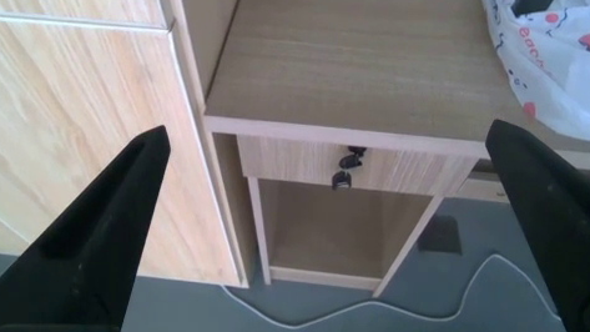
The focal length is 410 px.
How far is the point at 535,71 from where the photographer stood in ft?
1.45

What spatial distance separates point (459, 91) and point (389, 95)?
84 mm

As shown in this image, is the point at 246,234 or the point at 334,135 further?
the point at 246,234

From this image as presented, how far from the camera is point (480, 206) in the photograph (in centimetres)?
121.7

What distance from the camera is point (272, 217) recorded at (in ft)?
2.94

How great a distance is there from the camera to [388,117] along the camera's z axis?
1.494 ft

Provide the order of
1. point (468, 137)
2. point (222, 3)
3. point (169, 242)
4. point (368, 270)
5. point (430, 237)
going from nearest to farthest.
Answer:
point (468, 137) → point (222, 3) → point (169, 242) → point (368, 270) → point (430, 237)

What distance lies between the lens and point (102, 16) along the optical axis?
0.36m

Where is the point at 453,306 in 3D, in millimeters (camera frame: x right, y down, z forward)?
(398, 354, 1050)

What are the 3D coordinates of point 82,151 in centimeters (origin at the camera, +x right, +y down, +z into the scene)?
(-29.1, -1.9, 55.3)

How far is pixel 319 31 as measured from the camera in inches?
21.02

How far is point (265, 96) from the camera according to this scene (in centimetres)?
46.9

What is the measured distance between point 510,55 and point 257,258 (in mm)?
807

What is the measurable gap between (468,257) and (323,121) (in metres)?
0.86

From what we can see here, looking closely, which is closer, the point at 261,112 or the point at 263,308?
the point at 261,112

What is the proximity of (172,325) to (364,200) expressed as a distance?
1.866ft

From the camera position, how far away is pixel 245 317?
3.351 ft

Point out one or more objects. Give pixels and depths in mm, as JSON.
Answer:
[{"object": "small key", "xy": [344, 164], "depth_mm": 489}]
